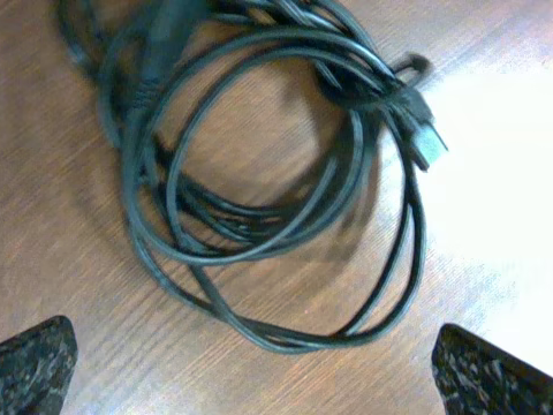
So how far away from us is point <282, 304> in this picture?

8.2 in.

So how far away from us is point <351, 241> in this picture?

8.3 in.

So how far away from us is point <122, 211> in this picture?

7.0 in.

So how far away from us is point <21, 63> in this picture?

6.2 in.

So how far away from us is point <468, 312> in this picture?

9.5 in.

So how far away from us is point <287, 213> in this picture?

7.7 in.

